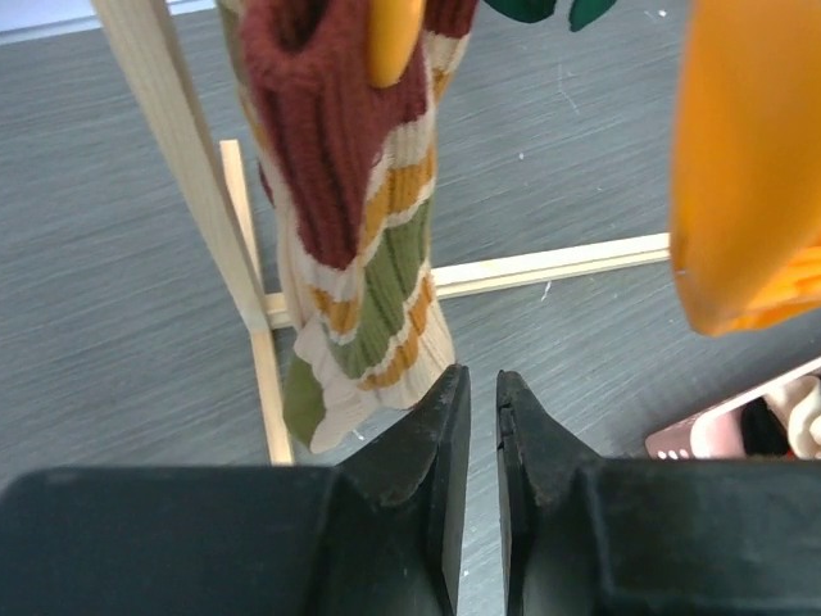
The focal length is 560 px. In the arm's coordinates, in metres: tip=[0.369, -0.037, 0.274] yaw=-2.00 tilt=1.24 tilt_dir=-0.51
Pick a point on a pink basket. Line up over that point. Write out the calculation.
Pink basket: at (676, 442)
Going straight down, the gripper lands at: (400, 464)
Offset right in the image ≈ 0.188 m
Offset up in the image ≈ 0.016 m
Image right, in the arm's axes = (cos(yaw), sin(yaw)) = (cos(-2.00), sin(-2.00)) = (-0.416, -0.909)
Image up, in the arm's axes = (-sin(yaw), cos(yaw)) = (0.909, -0.416)
Move = offset right * image right + offset up * image up = 0.188 * (-0.416, -0.909) + 0.016 * (0.909, -0.416) = (-0.064, -0.178) m
Target = tip + move = (0.369, -0.037) + (-0.064, -0.178) = (0.305, -0.215) m
Distance to move = sqrt((-0.064)^2 + (-0.178)^2) = 0.189 m
Lined up before the move (within 0.02 m)? 0.189 >= 0.02, so no
